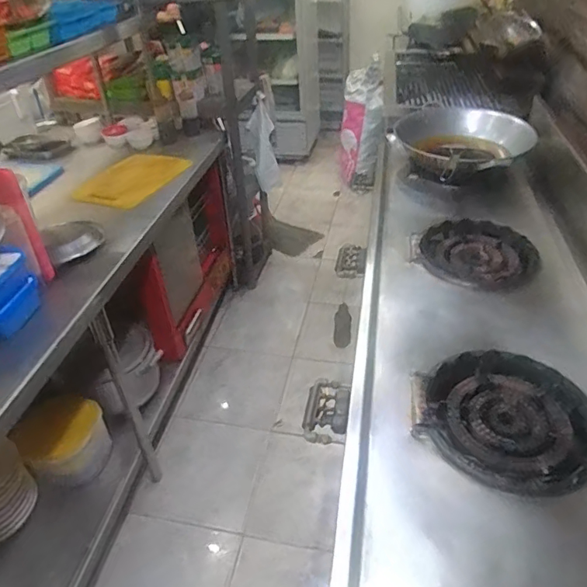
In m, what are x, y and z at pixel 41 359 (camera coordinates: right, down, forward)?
(-0.520, 0.136, 1.001)

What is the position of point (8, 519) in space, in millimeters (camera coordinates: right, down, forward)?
(-740, 587, 1260)

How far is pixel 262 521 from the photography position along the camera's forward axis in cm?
157.8

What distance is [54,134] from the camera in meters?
1.949

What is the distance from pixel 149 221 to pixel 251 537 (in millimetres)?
1026

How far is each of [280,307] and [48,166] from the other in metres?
1.196

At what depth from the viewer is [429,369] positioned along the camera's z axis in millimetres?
1055

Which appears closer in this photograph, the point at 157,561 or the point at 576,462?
the point at 576,462

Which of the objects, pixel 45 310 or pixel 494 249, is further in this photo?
pixel 494 249

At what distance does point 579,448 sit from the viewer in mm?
890

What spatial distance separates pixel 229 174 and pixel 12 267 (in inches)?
49.94

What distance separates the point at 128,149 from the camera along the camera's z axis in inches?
75.70

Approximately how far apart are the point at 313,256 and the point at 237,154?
0.810m

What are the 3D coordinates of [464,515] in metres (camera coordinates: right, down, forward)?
(0.283, 0.366, 0.801)

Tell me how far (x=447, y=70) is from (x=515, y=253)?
1.462 metres

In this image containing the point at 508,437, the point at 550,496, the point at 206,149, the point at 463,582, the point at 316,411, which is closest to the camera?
the point at 463,582

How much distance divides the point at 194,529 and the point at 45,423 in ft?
1.877

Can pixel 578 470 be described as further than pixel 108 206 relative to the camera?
No

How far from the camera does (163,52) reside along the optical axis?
6.307 ft

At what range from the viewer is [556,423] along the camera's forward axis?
0.938 metres

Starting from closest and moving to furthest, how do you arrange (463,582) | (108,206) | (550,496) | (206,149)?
(463,582) → (550,496) → (108,206) → (206,149)

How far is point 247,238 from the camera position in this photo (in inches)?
94.19

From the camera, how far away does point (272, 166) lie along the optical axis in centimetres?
223.1
